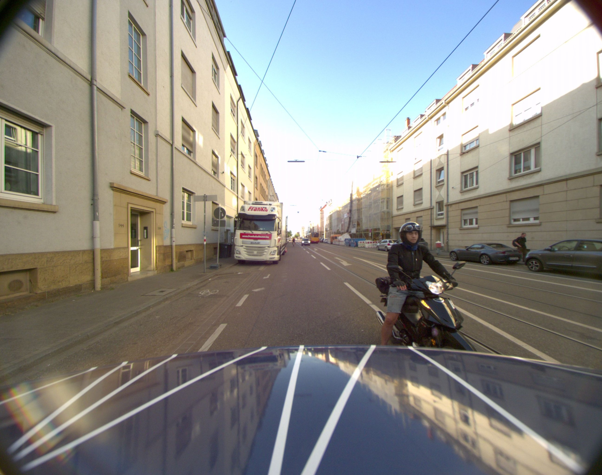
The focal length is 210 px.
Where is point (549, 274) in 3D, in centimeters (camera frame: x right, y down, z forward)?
(1123, 156, 960)

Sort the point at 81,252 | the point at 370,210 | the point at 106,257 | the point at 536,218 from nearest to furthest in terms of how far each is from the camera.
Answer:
1. the point at 81,252
2. the point at 106,257
3. the point at 536,218
4. the point at 370,210

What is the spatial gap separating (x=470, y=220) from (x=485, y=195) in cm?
251

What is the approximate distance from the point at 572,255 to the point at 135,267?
55.1 feet

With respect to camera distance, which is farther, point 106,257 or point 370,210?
point 370,210

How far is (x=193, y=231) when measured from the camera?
11.1 metres

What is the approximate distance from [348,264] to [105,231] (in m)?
11.0

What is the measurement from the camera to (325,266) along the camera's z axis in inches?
471

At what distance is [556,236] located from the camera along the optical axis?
11.8m

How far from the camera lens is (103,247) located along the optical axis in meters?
5.86

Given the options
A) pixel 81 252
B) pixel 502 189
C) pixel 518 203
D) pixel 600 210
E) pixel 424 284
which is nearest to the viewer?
pixel 424 284

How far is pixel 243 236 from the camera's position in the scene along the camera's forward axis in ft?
37.5

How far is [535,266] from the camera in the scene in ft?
31.6

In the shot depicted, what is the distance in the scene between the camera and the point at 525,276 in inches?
364

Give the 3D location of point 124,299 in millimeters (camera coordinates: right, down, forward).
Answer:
(-4567, 1523, 5428)

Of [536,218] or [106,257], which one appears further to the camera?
[536,218]

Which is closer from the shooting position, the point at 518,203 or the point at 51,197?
the point at 51,197

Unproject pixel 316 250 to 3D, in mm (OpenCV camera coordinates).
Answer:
(1736, 1348, 26239)

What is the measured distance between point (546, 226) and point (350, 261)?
1132 cm

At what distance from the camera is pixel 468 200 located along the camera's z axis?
17.6 metres

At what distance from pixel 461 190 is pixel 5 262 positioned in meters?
24.7

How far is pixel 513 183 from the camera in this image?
14150 millimetres

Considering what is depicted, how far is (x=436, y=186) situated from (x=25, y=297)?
26.9 metres
